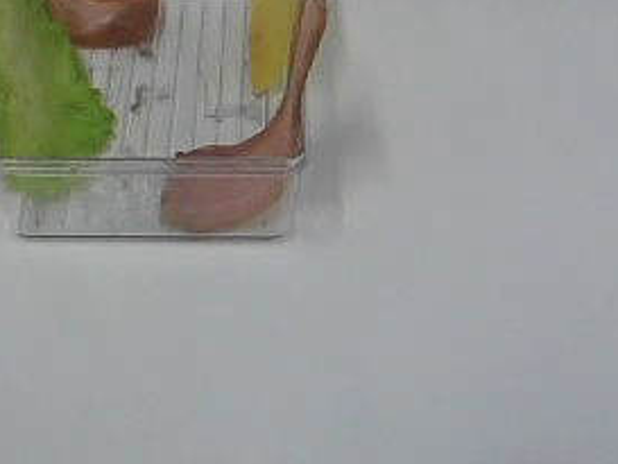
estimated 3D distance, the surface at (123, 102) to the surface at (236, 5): 0.091 m
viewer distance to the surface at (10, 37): 0.460 m
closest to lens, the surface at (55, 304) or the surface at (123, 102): the surface at (55, 304)
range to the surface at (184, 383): 0.423 m
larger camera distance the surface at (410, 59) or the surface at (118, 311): the surface at (410, 59)
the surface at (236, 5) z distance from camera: 0.585 m
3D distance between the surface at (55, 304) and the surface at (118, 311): 0.026 m
